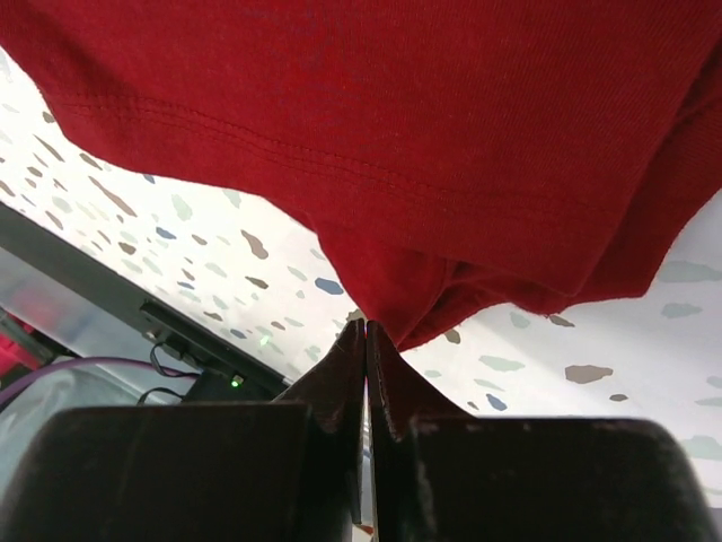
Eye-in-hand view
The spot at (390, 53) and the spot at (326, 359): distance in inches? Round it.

Just about 3 inches.

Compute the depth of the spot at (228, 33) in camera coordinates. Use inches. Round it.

Roughly 4 inches from the viewpoint.

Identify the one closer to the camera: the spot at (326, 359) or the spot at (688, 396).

the spot at (326, 359)

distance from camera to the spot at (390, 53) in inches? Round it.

Somewhere near 4 inches.

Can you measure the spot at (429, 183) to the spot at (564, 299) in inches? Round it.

Approximately 2 inches.

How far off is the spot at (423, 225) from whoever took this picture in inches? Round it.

The camera is 4 inches from the spot at (423, 225).

